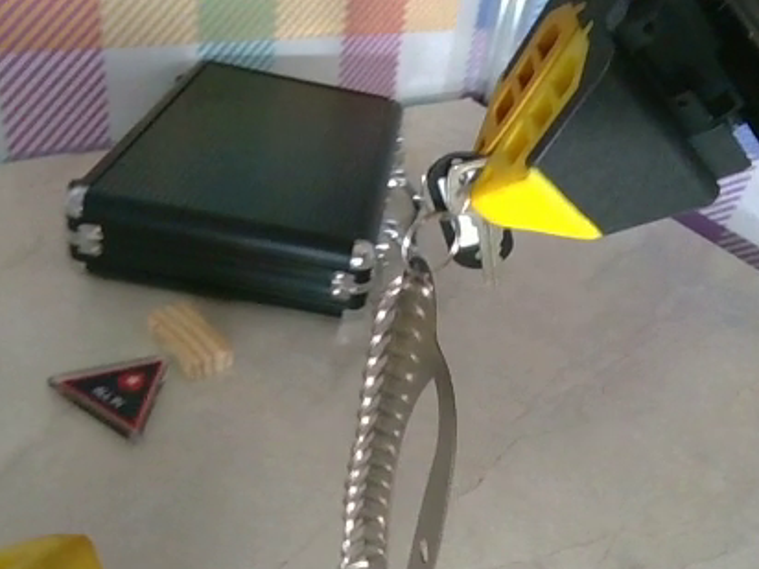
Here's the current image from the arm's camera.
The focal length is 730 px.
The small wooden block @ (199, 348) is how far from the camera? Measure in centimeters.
45.2 centimeters
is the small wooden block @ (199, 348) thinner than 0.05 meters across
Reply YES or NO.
YES
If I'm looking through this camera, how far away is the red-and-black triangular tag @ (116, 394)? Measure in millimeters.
416 millimeters
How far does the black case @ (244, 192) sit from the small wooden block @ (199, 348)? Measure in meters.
0.125 meters
